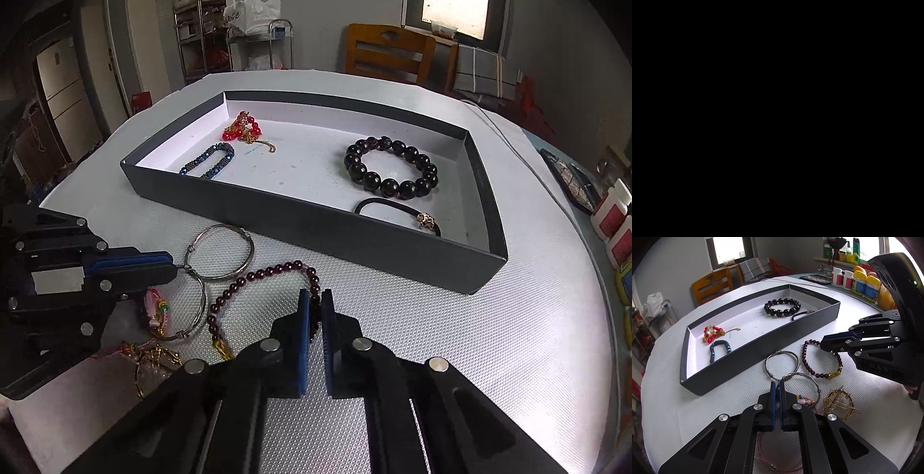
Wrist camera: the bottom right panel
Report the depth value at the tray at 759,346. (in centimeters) 13.6cm
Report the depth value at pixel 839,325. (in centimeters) 19.6cm
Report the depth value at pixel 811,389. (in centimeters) 12.4cm
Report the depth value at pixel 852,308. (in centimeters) 24.6cm
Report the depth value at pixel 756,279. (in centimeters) 93.2cm
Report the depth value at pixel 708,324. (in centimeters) 22.1cm
